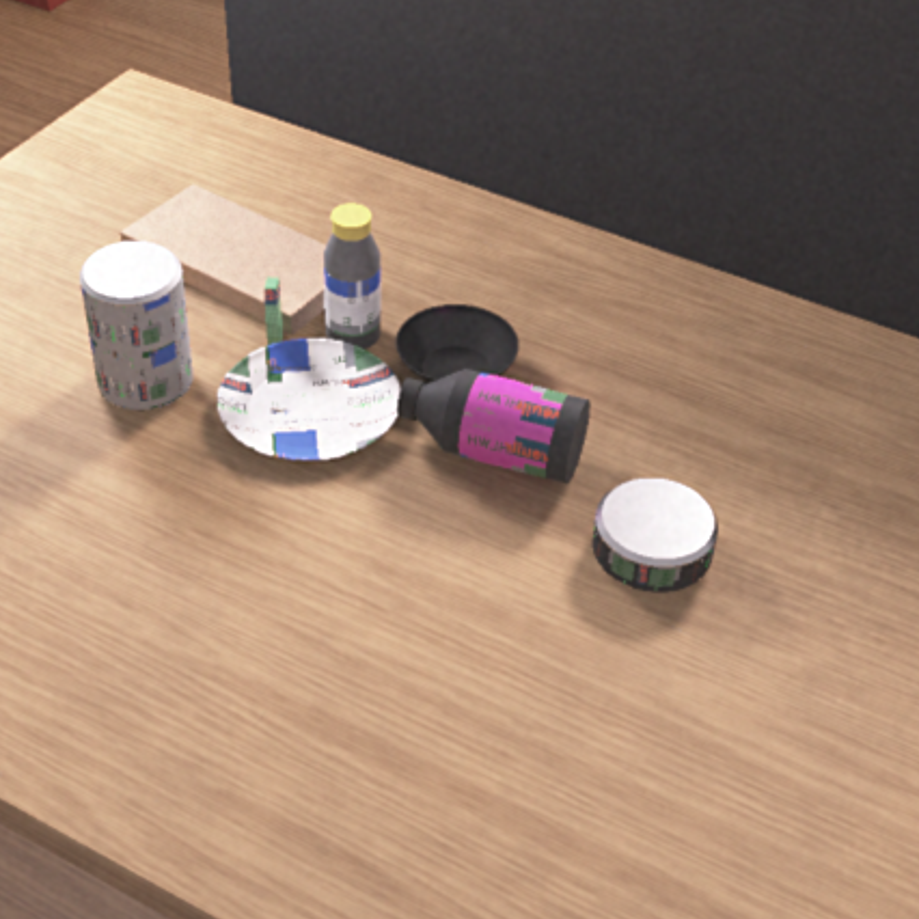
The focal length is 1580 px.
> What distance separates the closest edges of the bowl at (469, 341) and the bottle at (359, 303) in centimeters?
about 2.4 cm
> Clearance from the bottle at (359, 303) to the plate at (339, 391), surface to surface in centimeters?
about 0.6 cm
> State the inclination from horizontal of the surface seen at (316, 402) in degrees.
about 0°
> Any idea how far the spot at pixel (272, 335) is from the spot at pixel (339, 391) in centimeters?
about 7.9 cm
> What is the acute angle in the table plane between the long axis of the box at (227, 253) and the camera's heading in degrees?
about 57°
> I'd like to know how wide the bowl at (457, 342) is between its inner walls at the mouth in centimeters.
about 9.4 cm
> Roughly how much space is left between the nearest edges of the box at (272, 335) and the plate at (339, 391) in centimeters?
about 0.8 cm
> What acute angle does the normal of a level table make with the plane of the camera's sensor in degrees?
about 44°
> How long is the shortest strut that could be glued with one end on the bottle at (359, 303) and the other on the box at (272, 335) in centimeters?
about 3.5 cm
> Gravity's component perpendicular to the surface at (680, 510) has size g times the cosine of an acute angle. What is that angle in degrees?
about 0°
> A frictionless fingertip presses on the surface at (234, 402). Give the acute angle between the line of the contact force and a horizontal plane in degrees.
about 66°
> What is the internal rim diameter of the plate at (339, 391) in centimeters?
about 13.6 cm
